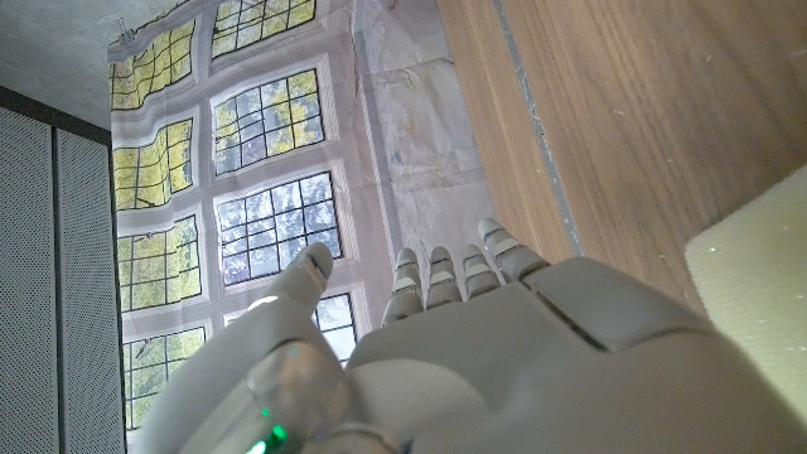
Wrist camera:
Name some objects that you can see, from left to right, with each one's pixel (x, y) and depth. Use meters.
gray perforated panel: [91, 336]; 1.015 m
window print curtain: [236, 150]; 0.629 m

